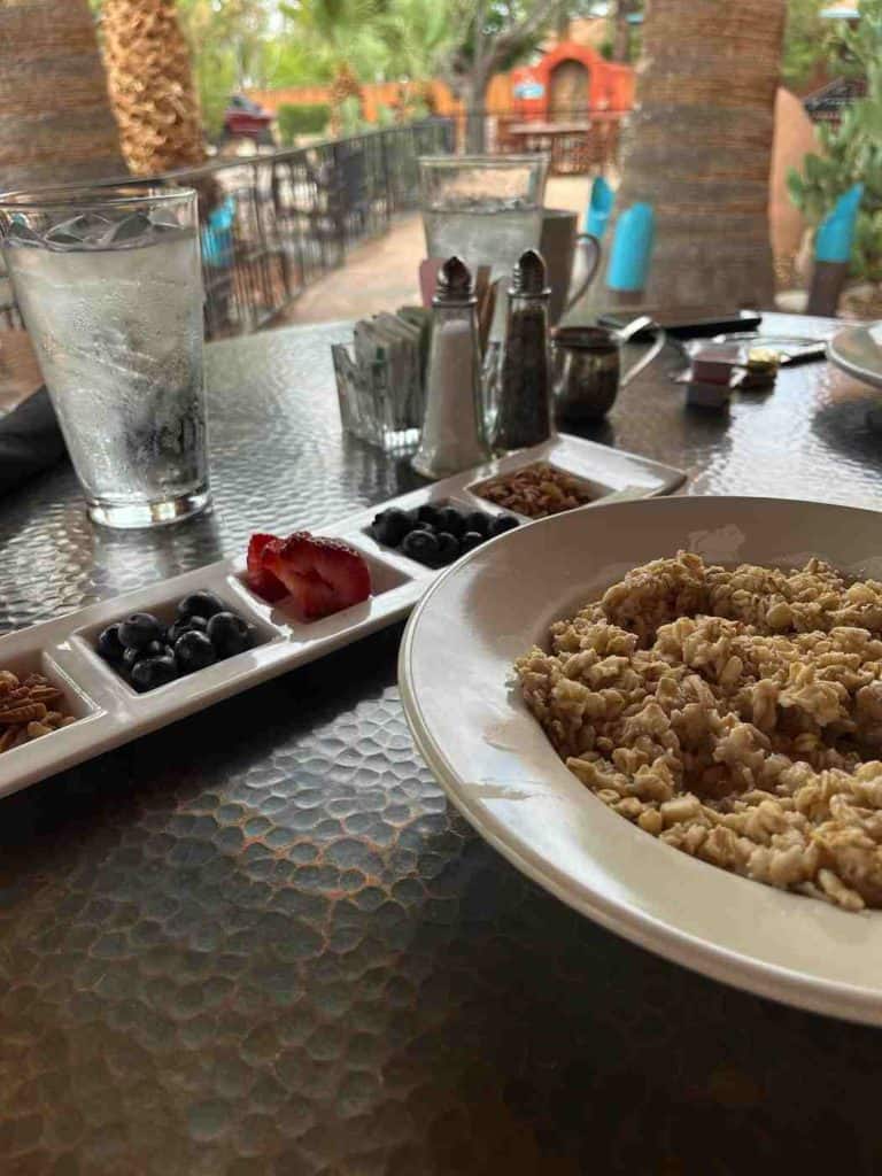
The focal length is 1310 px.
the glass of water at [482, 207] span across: 7.7 centimetres
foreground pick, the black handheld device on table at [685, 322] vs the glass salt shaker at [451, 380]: the glass salt shaker
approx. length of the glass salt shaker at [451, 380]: 11.6 centimetres
